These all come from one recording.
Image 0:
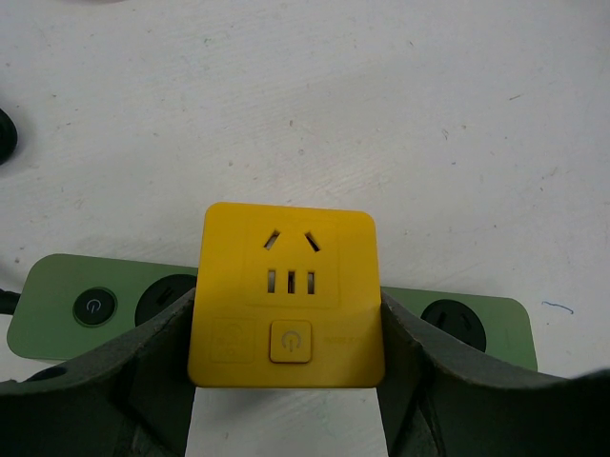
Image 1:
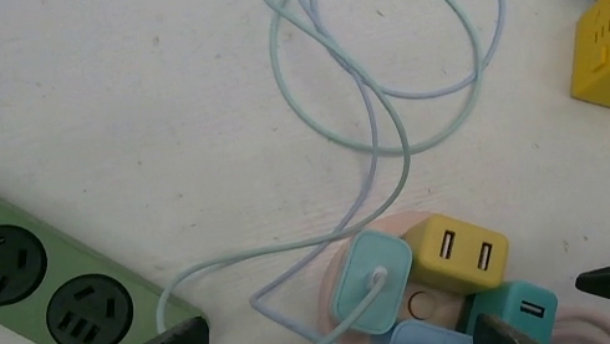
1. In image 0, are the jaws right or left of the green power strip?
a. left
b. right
b
